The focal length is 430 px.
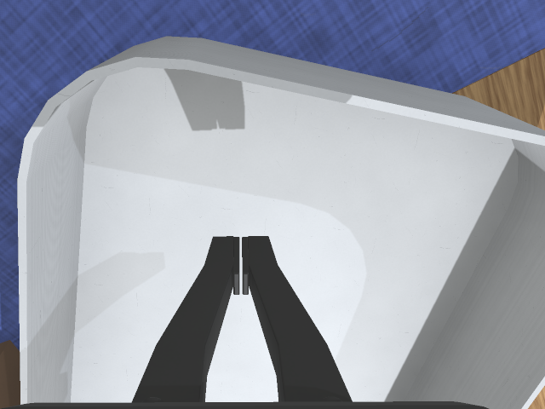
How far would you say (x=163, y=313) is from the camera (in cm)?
23.5

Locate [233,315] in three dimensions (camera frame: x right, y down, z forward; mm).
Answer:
(-22, 62, 240)

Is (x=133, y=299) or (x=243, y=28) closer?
(x=243, y=28)

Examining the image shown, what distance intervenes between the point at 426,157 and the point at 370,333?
108 mm

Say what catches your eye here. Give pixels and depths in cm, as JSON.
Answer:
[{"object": "bin", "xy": [341, 208], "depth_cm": 21.6}]

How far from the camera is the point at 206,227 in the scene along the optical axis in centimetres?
21.3

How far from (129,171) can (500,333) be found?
192mm

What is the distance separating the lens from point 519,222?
216 mm

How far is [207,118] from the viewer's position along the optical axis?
0.189 metres

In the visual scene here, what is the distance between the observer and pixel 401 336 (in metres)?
0.257

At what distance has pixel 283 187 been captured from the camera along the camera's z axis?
0.681 feet

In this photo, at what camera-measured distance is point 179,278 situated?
0.739 feet

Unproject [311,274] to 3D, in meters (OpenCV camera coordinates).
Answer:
(0.020, 0.038, 0.232)

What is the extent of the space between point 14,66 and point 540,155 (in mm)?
226

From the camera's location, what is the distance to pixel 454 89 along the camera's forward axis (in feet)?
0.652

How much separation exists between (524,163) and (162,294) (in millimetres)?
190

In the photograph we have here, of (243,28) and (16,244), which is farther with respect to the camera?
(16,244)

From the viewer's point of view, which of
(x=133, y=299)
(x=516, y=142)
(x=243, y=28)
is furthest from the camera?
(x=133, y=299)
